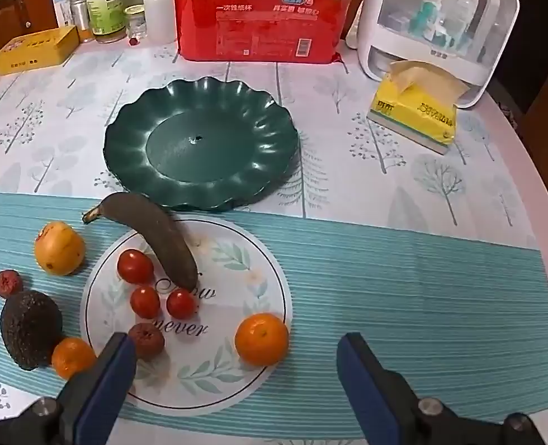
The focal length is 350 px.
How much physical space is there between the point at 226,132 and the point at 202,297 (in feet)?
0.74

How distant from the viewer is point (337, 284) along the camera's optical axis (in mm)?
340

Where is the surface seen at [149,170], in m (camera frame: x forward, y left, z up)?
(0.385, 0.147, 0.064)

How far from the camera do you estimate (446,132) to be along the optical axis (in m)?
0.45

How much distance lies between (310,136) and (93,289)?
1.101ft

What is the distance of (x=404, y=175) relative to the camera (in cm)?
44.4

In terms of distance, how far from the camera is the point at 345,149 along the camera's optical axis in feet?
1.50

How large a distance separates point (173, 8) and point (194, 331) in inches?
22.99

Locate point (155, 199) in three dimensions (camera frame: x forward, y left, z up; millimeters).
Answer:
(342, 123, 25)

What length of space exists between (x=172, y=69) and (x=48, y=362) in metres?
0.49

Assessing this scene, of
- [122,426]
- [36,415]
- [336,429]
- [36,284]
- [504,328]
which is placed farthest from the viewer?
[504,328]

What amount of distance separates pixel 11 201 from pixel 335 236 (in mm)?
406

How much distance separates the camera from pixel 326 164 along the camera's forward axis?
0.43 metres

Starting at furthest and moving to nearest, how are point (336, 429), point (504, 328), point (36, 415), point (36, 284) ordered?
point (504, 328) > point (36, 284) > point (336, 429) > point (36, 415)

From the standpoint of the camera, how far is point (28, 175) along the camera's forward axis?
37.0cm

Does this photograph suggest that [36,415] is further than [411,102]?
No

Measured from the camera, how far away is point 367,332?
0.31 meters

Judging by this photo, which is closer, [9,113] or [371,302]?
[371,302]

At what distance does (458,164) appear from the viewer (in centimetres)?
48.1

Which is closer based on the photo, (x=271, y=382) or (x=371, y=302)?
(x=271, y=382)

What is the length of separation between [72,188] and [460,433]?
433 mm

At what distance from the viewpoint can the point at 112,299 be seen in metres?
0.30

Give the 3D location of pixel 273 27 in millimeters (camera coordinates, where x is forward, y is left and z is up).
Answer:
(505, -7, 327)
